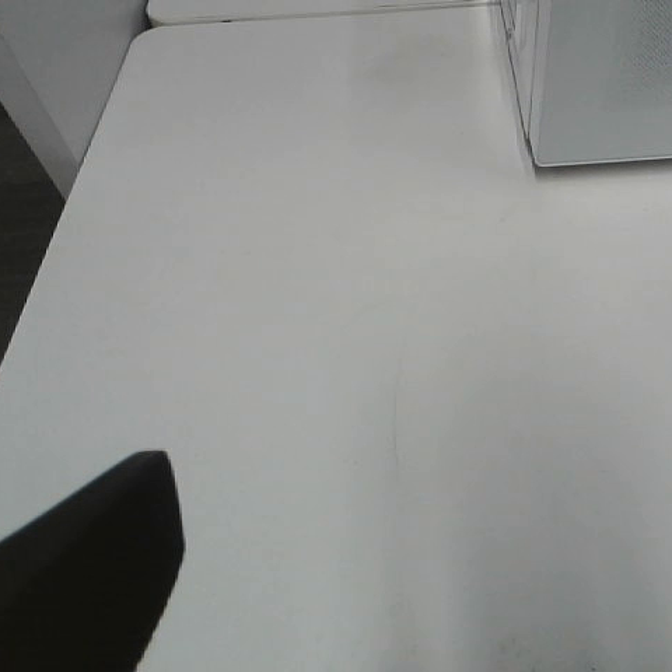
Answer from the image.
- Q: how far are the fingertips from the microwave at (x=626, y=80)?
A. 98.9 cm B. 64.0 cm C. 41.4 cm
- C.
